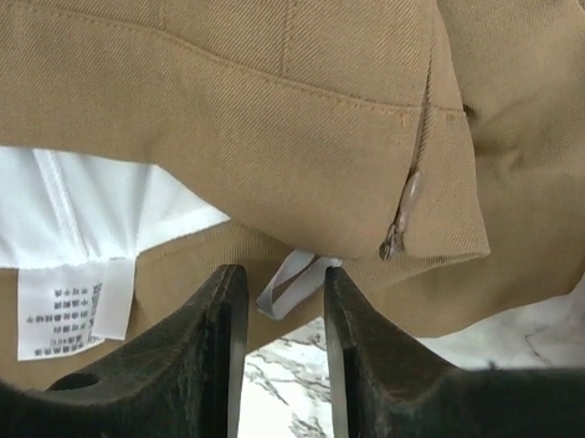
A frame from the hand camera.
<question>Which is at less depth: point (496, 17) or point (149, 413)?
(1) point (149, 413)
(2) point (496, 17)</question>
<answer>(1) point (149, 413)</answer>
<question>Give me the direct distance from point (227, 427) to point (149, 413).
(1) 5.7 centimeters
(2) 3.2 centimeters</question>
<answer>(1) 5.7 centimeters</answer>
<question>Let me know the depth of point (307, 78).
(1) 12.2 centimeters
(2) 8.4 centimeters</question>
<answer>(1) 12.2 centimeters</answer>
<question>Is it more than 7 centimeters from the camera to point (240, 137)?
(1) No
(2) Yes</question>
<answer>(2) Yes</answer>
<question>what is distance of point (294, 94) to the camera
(1) 12.4 centimeters
(2) 24.7 centimeters</question>
<answer>(1) 12.4 centimeters</answer>
<question>Check: point (227, 427) nearer than 20 centimeters to camera?
(1) Yes
(2) No</question>
<answer>(1) Yes</answer>
